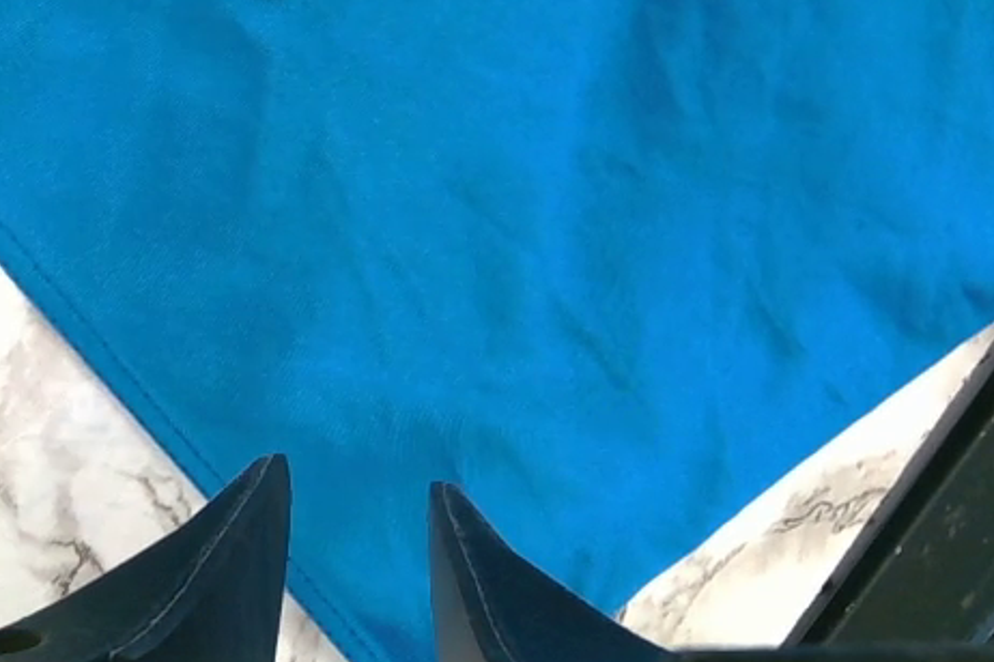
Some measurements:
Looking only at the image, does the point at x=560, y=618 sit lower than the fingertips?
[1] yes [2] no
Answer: [1]
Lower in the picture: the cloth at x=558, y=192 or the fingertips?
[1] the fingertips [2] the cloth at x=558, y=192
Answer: [1]
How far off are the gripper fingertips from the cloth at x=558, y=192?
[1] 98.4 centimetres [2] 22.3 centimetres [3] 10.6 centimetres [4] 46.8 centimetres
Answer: [3]
